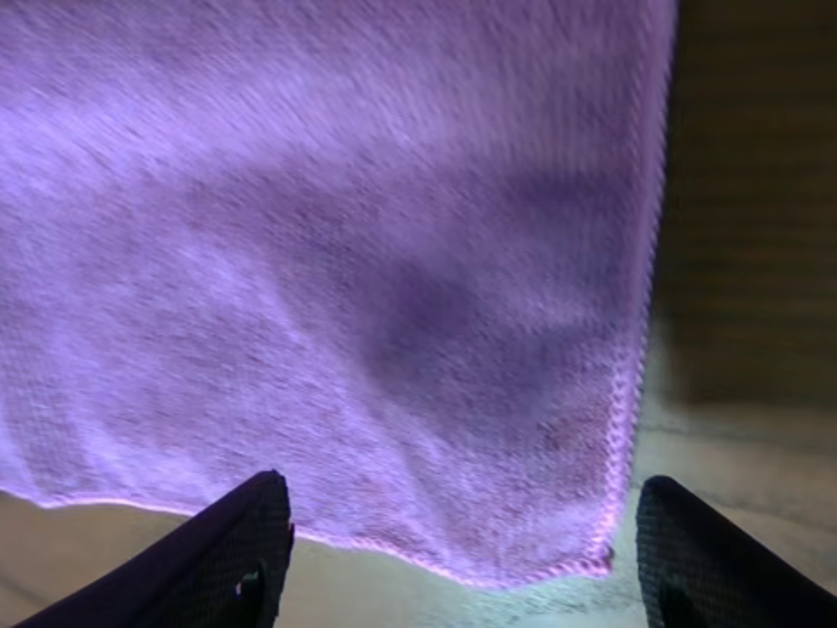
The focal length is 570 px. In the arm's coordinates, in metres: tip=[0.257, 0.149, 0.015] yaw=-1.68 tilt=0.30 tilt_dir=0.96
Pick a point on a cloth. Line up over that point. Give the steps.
Cloth: pixel (285, 210)
Spot straight below the gripper: (498, 434)
Gap right in the image ≈ -0.048 m
Gap up in the image ≈ 0.047 m
Image right, in the arm's axes = (cos(yaw), sin(yaw)) = (cos(-1.68), sin(-1.68)) = (-0.109, -0.994)
Image up, in the arm's axes = (-sin(yaw), cos(yaw)) = (0.994, -0.109)
Move = gap right × image right + gap up × image up = -0.048 × (-0.109, -0.994) + 0.047 × (0.994, -0.109) = (0.052, 0.043) m
Goal = tip + move = (0.257, 0.149) + (0.052, 0.043) = (0.309, 0.192) m
Length of the move = √(0.052² + 0.043²) = 0.067 m
Lined up already (within 0.02 m)? 0.067 ≥ 0.02, so no
